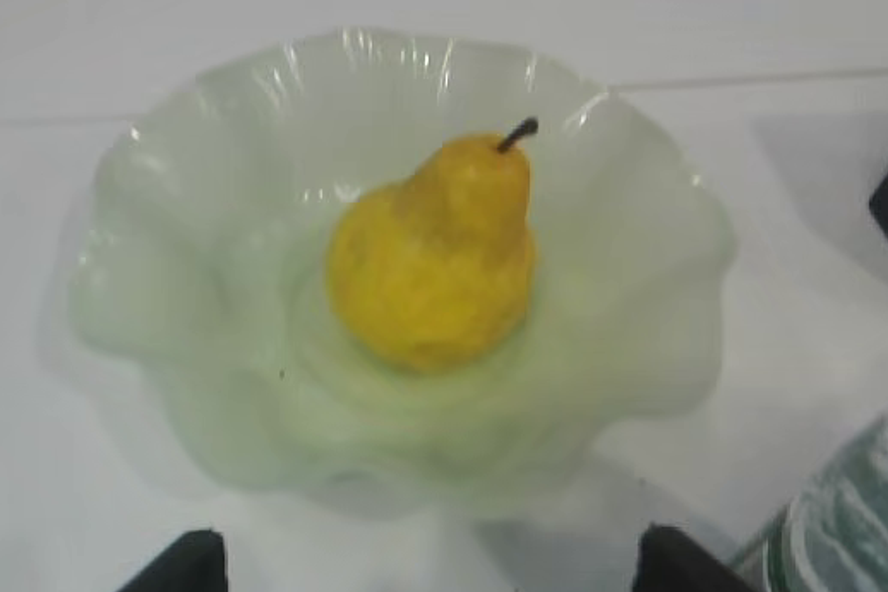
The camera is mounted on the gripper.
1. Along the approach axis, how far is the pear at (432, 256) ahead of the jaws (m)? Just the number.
0.156
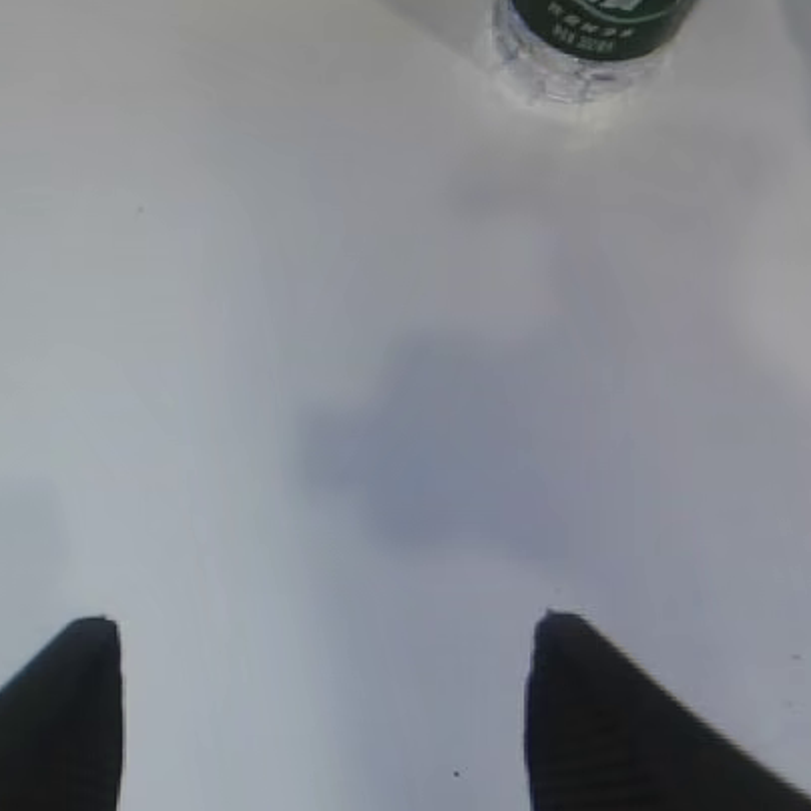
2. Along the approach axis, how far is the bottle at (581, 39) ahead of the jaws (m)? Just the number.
0.218
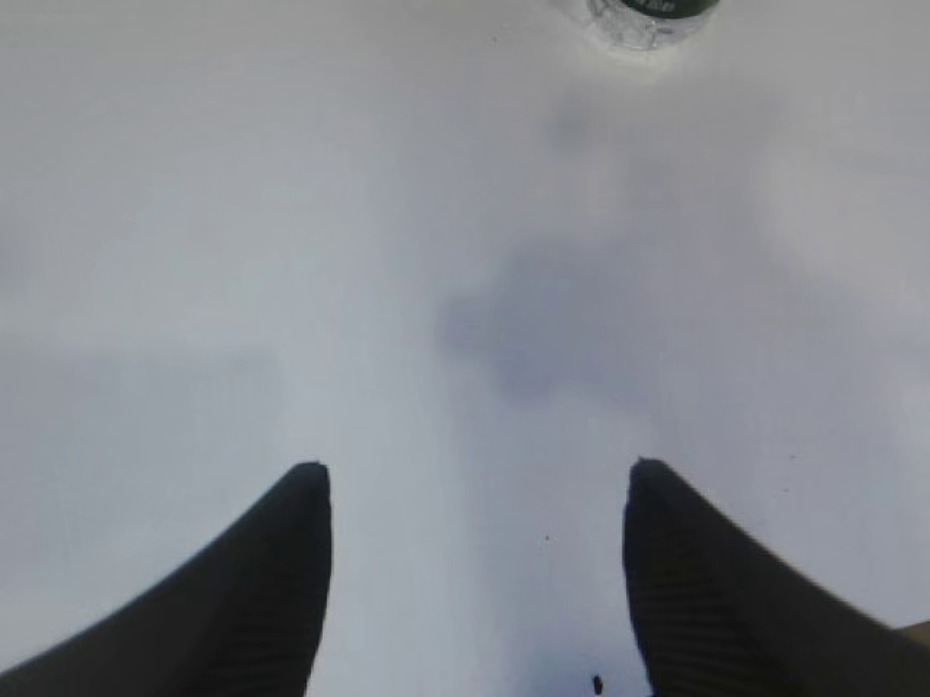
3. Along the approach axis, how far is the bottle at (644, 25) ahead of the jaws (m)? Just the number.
0.228
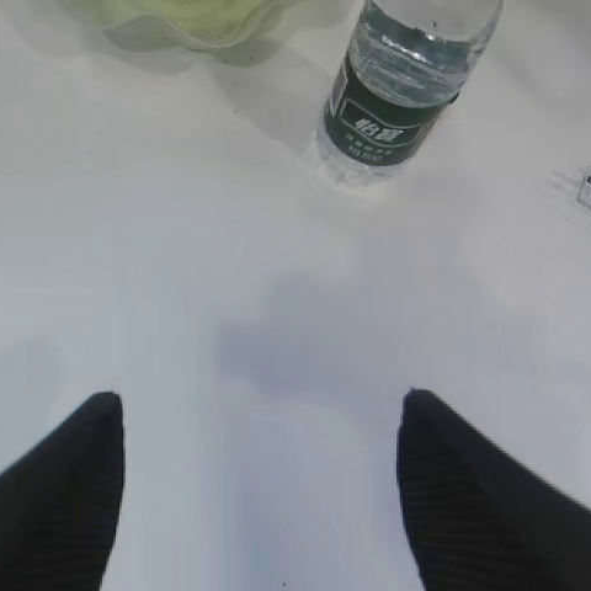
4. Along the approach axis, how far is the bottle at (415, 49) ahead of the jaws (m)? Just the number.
0.182
